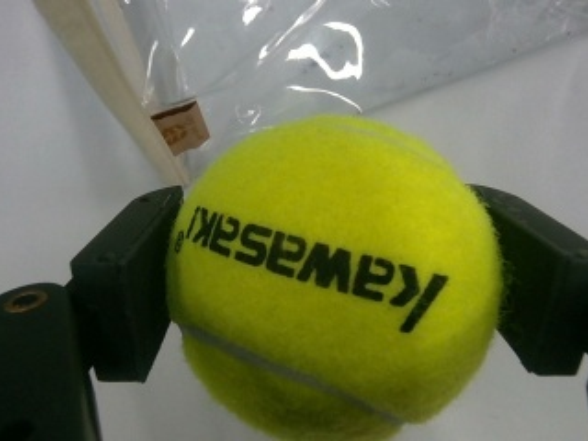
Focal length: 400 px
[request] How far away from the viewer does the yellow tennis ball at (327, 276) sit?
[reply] 6.7 cm.
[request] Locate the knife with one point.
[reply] No knife visible.
